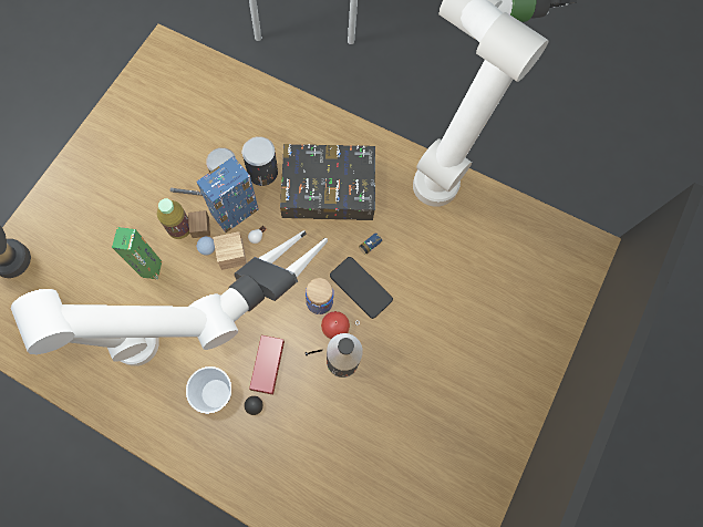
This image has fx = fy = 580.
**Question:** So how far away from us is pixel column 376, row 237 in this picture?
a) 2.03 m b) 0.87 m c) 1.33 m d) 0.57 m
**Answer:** c

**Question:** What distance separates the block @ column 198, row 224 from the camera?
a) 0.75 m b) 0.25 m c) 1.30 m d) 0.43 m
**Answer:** c

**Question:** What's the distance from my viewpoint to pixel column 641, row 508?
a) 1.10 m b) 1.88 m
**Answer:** b

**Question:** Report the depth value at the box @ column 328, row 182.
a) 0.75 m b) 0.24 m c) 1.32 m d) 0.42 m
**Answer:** c

